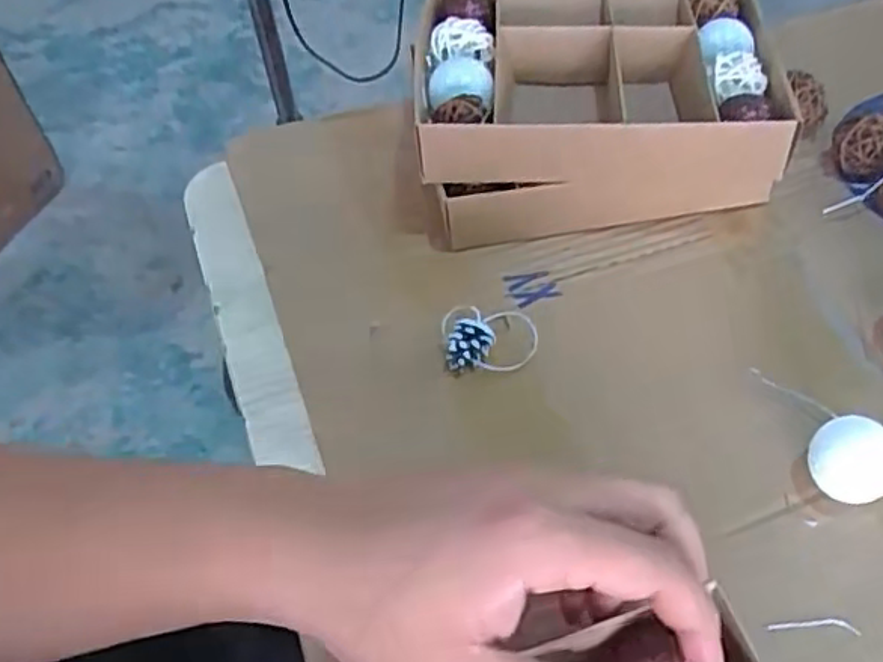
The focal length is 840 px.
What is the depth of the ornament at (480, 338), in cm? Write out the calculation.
Edge pixels: (443, 340), (538, 340)
Physical size ≈ 5.0 cm
Size in the image = 538 − 443 = 95 px
Depth = focal length × physical size ÷ size in the image = 840 × 5.0 ÷ 95 = 44.2 cm
